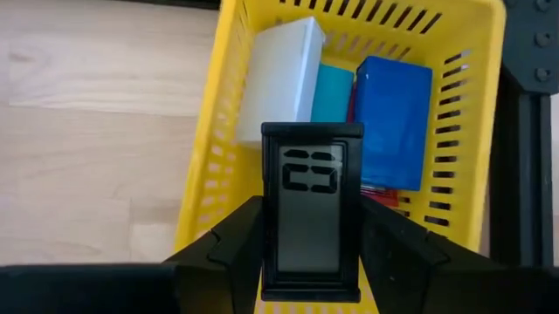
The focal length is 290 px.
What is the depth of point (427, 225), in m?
0.14
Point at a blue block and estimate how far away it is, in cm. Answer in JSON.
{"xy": [393, 95], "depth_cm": 13.8}
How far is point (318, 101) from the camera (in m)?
0.14
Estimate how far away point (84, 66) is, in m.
0.16
